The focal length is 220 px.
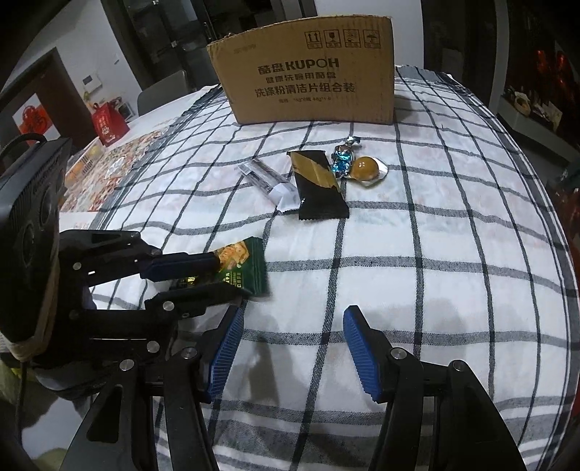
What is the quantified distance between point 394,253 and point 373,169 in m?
0.083

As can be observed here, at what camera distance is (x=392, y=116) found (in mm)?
231

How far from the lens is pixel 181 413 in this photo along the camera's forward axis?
4.6cm

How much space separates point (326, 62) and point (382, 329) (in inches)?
10.76

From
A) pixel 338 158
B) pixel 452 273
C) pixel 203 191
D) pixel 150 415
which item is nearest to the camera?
pixel 150 415

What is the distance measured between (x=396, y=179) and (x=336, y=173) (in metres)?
0.059

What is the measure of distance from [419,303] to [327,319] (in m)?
0.064

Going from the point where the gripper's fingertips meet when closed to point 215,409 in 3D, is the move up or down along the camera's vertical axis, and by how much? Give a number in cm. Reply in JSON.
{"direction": "down", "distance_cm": 7.4}

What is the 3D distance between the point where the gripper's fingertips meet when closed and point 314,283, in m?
0.032

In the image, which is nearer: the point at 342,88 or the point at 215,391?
the point at 215,391

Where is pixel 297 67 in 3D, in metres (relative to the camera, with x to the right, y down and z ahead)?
(0.005, -0.220, 0.203)

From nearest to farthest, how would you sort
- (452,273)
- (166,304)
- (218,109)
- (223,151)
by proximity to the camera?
(166,304) < (452,273) < (223,151) < (218,109)

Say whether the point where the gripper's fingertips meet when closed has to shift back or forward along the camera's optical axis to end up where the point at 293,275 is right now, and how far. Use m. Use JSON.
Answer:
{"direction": "forward", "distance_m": 0.032}

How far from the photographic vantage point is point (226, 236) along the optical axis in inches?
7.67

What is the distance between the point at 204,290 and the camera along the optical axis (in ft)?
0.430

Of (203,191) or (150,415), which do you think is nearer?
(150,415)

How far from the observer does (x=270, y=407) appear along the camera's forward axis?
0.379ft

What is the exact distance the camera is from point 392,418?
0.154 feet

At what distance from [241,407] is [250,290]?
8.4 centimetres

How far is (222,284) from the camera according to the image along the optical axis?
142 mm

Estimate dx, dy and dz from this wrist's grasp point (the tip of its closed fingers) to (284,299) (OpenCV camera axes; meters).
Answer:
(-0.007, -0.002, 0.025)

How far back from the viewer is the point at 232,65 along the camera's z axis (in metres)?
0.212

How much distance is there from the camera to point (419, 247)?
151 millimetres

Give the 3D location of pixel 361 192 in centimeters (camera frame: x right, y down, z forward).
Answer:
(6.1, -5.1, 18.9)

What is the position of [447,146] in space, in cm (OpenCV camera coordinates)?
(18.9, -12.6, 20.3)

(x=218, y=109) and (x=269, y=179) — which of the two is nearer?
(x=269, y=179)

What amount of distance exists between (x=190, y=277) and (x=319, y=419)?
0.138 m
